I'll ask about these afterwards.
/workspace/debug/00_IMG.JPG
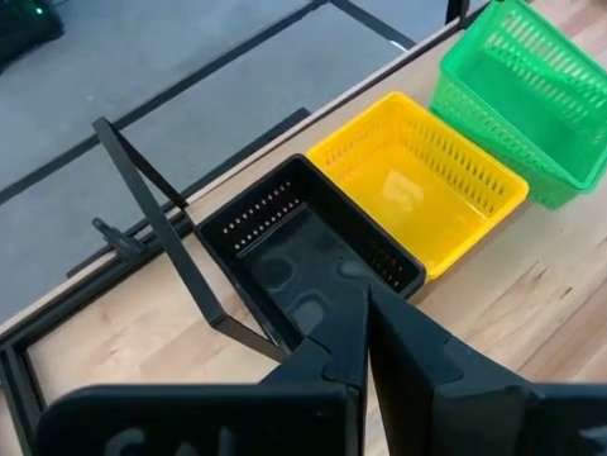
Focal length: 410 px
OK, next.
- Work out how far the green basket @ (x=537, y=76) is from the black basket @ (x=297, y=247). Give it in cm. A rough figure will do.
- 30 centimeters
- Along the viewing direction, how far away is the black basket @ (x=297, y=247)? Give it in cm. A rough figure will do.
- 41 centimeters
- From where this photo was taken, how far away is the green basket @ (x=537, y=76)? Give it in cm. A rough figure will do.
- 41 centimeters
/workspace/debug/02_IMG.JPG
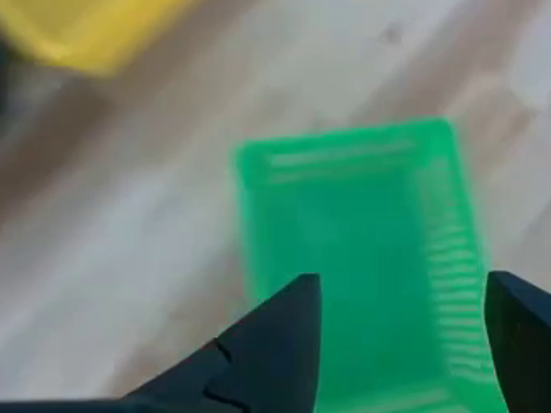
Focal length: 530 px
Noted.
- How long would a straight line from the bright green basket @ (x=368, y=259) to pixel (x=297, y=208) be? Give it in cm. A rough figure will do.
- 5 centimeters
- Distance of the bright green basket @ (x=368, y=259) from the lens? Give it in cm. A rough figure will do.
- 30 centimeters
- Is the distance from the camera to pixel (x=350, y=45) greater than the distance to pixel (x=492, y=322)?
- Yes
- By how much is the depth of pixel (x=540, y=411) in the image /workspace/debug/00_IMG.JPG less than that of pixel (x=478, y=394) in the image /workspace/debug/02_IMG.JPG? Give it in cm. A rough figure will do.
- 25 centimeters
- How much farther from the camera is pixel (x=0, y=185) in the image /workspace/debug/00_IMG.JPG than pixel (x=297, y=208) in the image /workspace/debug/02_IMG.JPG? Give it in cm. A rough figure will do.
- 152 centimeters
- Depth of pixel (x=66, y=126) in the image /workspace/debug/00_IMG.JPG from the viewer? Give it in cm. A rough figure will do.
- 194 centimeters
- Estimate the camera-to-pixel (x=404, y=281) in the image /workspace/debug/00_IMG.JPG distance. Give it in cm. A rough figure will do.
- 34 centimeters
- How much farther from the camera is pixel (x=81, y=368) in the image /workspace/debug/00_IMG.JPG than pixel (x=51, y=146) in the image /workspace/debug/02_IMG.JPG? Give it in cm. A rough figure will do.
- 11 centimeters
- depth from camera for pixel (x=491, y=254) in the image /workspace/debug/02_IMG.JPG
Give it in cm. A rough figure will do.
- 31 centimeters
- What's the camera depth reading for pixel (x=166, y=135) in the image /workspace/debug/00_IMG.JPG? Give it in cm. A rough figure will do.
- 179 centimeters
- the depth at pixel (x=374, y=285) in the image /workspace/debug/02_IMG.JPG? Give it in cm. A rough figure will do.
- 30 centimeters
